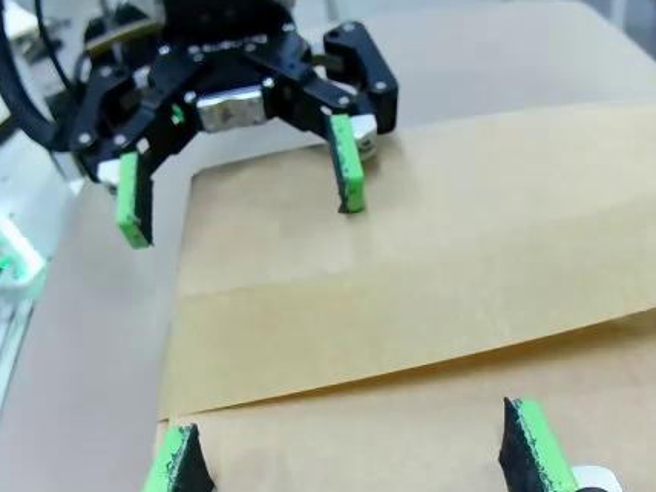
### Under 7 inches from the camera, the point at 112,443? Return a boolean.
false

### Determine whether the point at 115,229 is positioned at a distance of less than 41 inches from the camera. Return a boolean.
true

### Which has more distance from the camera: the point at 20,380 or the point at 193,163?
Probably the point at 193,163.

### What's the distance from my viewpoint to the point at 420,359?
About 6.7 inches from the camera.

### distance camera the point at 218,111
Roughly 10.2 inches.

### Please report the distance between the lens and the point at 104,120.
Depth: 9.7 inches.

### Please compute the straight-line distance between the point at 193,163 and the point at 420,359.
14.7 inches or so.

